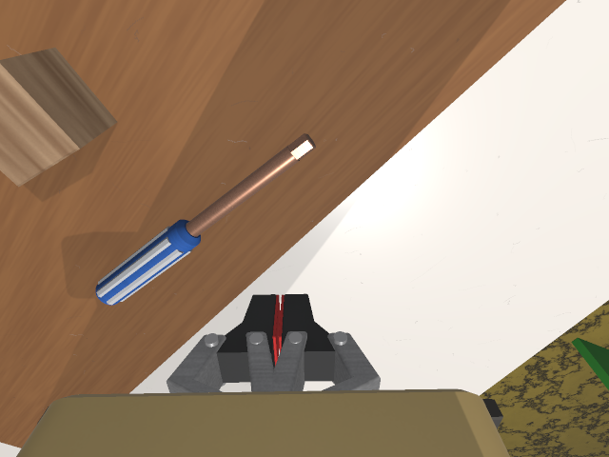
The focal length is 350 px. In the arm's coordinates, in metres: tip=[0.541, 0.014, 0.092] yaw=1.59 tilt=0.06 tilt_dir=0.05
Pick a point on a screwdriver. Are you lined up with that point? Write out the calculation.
Screwdriver: at (190, 231)
Spot straight below the gripper: (286, 224)
Gap right in the picture ≈ -0.049 m
Gap up in the picture ≈ 0.005 m, after correcting for the viewing angle (in raw pixels, the point is below the landing spot)
Picture right, in the arm's axes = (cos(yaw), sin(yaw)) = (cos(1.59), sin(1.59)) = (-0.019, 1.000)
Picture up, in the arm's axes = (-sin(yaw), cos(yaw)) = (-1.000, -0.019)
Move = gap right * picture right + gap up * picture up = -0.049 * (-0.019, 1.000) + 0.005 * (-1.000, -0.019) = (-0.004, -0.049) m
Goal = tip + move = (0.541, 0.014) + (-0.004, -0.049) = (0.537, -0.035) m
Distance to move = sqrt((-0.004)^2 + (-0.049)^2) = 0.049 m
Lined up (within 0.02 m)? 0.049 >= 0.02, so no
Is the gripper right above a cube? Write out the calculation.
Cube: at (45, 113)
Spot straight below the gripper: (286, 224)
Gap right in the picture ≈ -0.083 m
Gap up in the picture ≈ 0.073 m
Picture right, in the arm's axes = (cos(yaw), sin(yaw)) = (cos(1.59), sin(1.59)) = (-0.019, 1.000)
Picture up, in the arm's axes = (-sin(yaw), cos(yaw)) = (-1.000, -0.019)
Move = gap right * picture right + gap up * picture up = -0.083 * (-0.019, 1.000) + 0.073 * (-1.000, -0.019) = (-0.071, -0.084) m
Goal = tip + move = (0.541, 0.014) + (-0.071, -0.084) = (0.470, -0.070) m
Distance to move = sqrt((-0.071)^2 + (-0.084)^2) = 0.110 m
Lined up (within 0.02 m)? 0.110 >= 0.02, so no
